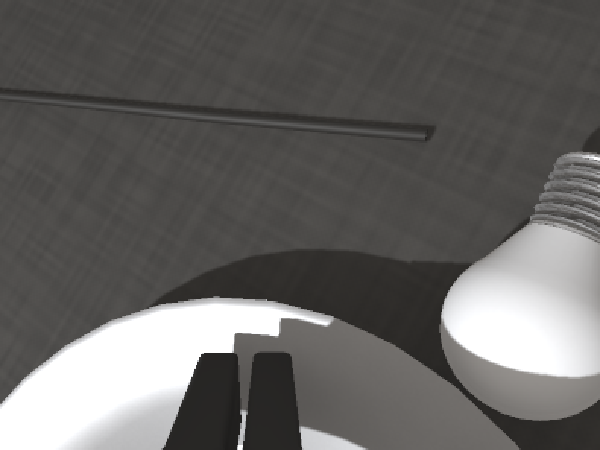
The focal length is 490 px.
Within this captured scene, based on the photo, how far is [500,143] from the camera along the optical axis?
12.6 cm

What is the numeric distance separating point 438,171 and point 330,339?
5.4cm

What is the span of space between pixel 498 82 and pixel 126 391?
0.126 m

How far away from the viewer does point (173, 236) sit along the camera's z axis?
14.6cm

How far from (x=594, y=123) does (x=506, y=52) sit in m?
0.029

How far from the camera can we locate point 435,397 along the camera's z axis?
0.319 feet

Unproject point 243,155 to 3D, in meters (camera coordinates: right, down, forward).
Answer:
(-0.017, -0.021, 0.146)

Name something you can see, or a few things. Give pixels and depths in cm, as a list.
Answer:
- bulb (547, 298): 8.5 cm

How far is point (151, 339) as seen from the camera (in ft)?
0.389

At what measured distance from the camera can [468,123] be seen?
0.130m

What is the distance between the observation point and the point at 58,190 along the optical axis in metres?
0.161

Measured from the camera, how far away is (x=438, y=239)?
0.125m

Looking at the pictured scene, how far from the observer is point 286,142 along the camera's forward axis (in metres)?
0.143

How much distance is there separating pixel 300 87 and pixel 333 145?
22mm

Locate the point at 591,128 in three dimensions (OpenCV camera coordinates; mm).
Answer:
(72, -24, 121)
